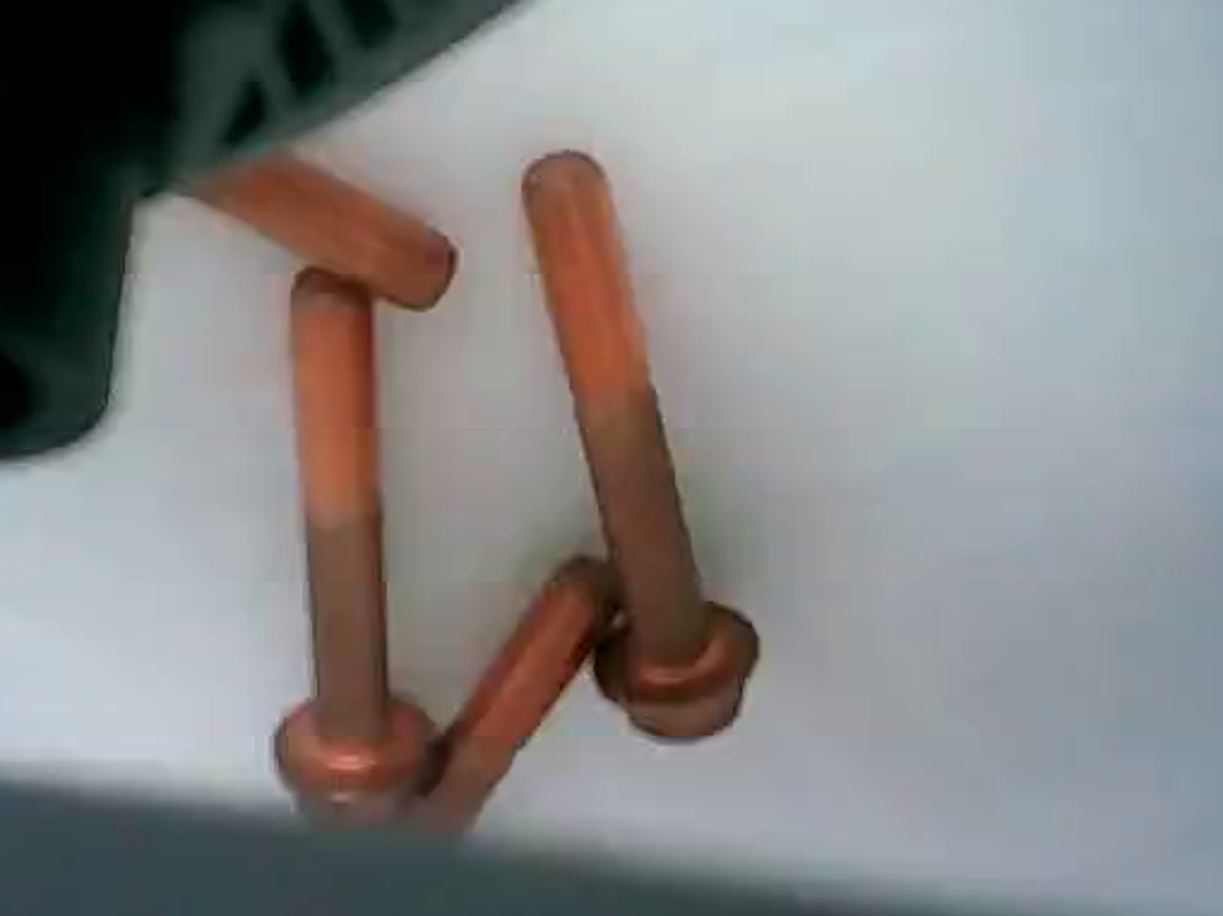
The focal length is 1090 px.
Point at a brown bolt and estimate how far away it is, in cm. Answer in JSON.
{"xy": [681, 659], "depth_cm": 13.8}
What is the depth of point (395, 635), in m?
0.153
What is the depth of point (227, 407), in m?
0.144
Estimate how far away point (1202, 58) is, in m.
0.140
